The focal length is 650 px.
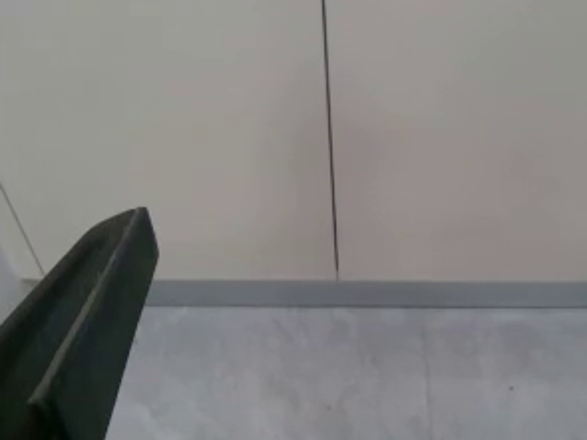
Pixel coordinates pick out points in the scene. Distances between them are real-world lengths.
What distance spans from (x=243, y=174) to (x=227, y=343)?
31.5 centimetres

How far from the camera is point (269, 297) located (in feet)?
3.377

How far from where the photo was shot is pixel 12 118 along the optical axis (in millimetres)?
769

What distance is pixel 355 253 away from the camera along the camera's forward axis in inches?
34.26

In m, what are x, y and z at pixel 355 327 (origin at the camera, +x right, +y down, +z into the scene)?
(0.096, 0.165, 0.988)

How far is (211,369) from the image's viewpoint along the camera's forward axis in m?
0.959

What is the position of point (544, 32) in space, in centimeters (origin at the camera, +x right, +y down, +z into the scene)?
(25.0, -18.6, 63.4)

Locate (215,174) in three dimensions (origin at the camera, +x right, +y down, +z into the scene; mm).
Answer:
(-91, -55, 798)

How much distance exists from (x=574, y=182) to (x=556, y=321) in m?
0.289

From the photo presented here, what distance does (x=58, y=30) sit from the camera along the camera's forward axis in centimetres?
68.9

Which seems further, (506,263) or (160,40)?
(506,263)

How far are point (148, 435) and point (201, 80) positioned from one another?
485mm

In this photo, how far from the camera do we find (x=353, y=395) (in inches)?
35.44

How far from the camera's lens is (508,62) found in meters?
0.659

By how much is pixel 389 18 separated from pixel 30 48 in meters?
0.371

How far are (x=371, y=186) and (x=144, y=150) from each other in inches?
10.65

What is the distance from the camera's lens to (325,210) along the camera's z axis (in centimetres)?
82.1

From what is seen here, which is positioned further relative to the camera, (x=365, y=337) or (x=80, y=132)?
(x=365, y=337)

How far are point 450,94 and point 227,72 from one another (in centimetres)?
23.7

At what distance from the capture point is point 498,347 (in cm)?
93.6
